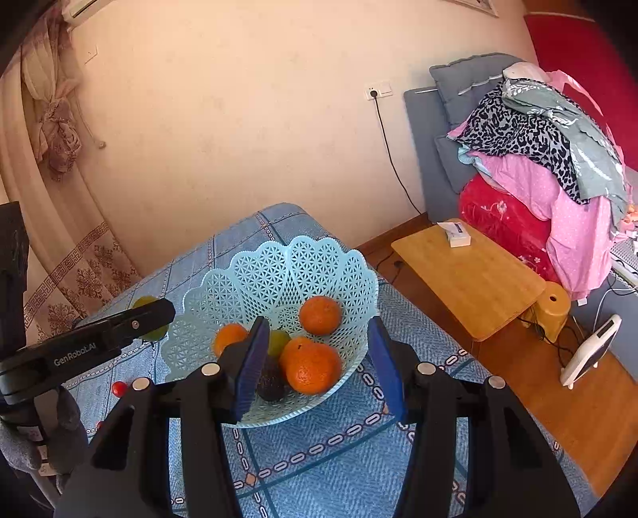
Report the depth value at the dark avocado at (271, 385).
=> 16.7 centimetres
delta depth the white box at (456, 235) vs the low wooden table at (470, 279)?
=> 13.1 centimetres
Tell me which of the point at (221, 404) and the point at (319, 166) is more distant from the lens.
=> the point at (319, 166)
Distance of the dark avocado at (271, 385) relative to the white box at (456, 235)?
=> 94.2 centimetres
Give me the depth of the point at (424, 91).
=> 102.4 centimetres
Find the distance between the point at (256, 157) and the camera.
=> 104.4 centimetres
